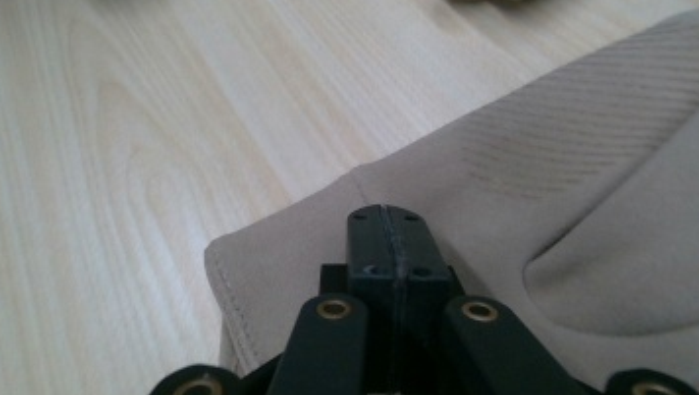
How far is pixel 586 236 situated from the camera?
0.09 metres

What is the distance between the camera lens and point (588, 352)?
85 millimetres

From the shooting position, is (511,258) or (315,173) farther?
(315,173)

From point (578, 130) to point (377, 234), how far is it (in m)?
0.06

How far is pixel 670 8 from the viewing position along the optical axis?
0.14m

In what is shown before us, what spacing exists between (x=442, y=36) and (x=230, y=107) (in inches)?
3.02

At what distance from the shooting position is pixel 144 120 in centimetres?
15.2

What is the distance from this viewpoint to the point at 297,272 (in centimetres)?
9.8

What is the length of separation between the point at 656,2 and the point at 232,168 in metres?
0.15

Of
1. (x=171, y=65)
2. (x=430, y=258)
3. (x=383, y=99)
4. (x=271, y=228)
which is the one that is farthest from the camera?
(x=171, y=65)

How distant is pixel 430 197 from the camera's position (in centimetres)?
10.6

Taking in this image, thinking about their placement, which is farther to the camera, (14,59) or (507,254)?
(14,59)

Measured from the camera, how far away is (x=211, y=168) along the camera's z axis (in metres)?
0.14

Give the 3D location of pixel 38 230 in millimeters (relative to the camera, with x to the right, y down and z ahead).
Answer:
(-105, 11, 140)

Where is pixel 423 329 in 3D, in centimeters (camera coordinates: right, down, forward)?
(1.3, 2.3, 7.5)

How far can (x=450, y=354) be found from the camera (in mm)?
66

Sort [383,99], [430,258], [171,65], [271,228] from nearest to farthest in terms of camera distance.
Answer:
[430,258], [271,228], [383,99], [171,65]

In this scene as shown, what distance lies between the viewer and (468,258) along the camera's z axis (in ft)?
0.32

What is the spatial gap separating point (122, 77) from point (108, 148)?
3.2cm

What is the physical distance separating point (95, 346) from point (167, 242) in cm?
3.6

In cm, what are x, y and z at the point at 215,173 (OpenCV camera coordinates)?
(-4.4, -0.8, 13.8)

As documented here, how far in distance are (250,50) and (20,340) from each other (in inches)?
4.76
